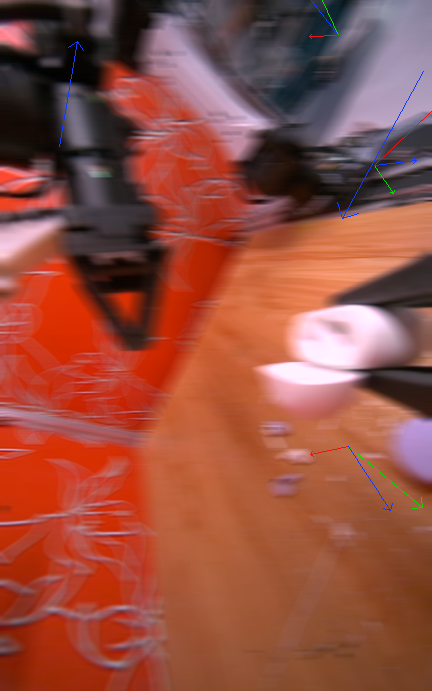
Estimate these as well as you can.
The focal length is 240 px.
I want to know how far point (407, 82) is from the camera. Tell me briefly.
Somewhere near 14.5 inches.
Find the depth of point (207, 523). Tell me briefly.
Approximately 15.1 inches.
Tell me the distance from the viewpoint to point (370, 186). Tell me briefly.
14.1 inches.
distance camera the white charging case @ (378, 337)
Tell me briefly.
2.6 inches or so.
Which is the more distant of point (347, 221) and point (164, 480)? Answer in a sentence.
Point (164, 480) is the more distant one.
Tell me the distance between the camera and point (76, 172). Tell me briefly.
Maybe 7.2 inches.
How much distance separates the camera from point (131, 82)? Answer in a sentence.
It's 22.2 inches away.
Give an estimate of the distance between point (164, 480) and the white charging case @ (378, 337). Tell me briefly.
Roughly 23.5 inches.
